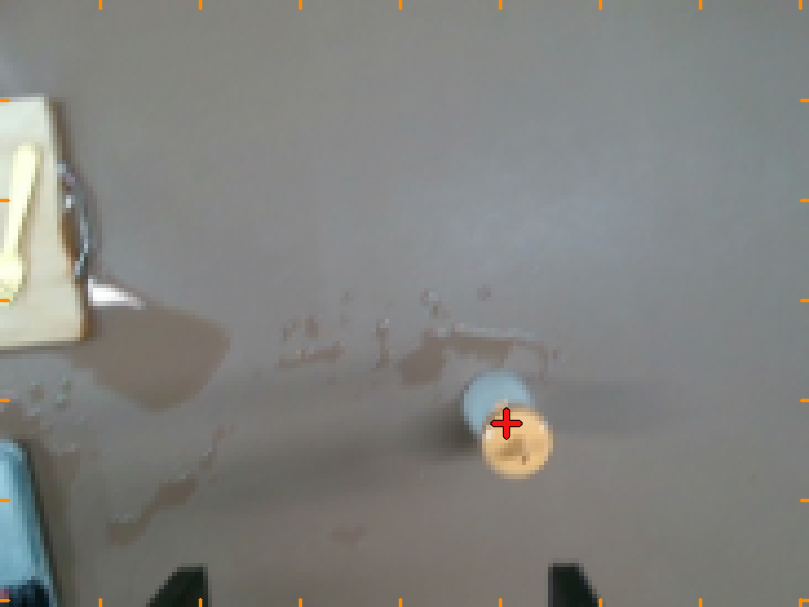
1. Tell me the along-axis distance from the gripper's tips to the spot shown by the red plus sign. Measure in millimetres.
278 mm
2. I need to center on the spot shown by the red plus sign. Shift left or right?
right
